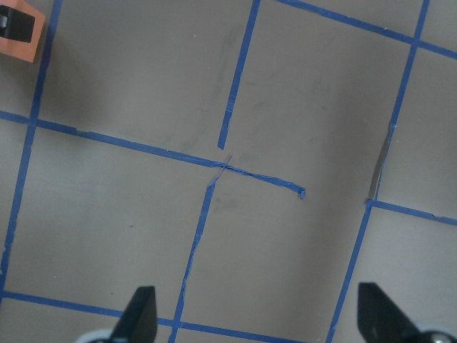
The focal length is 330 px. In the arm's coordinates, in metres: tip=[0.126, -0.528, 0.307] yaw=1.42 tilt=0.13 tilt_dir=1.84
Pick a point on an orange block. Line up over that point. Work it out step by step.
Orange block: at (23, 50)
Where the gripper would land: (212, 200)
Gap right in the image ≈ -0.219 m
Gap up in the image ≈ 0.190 m
Image right, in the arm's axes = (cos(yaw), sin(yaw)) = (cos(1.42), sin(1.42)) = (0.150, 0.989)
Image up, in the arm's axes = (-sin(yaw), cos(yaw)) = (-0.989, 0.150)
Move = gap right * image right + gap up * image up = -0.219 * (0.150, 0.989) + 0.190 * (-0.989, 0.150) = (-0.221, -0.188) m
Goal = tip + move = (0.126, -0.528) + (-0.221, -0.188) = (-0.095, -0.716) m
Distance to move = sqrt((-0.221)^2 + (-0.188)^2) = 0.290 m
Already lined up (within 0.02 m)? 0.290 >= 0.02, so no
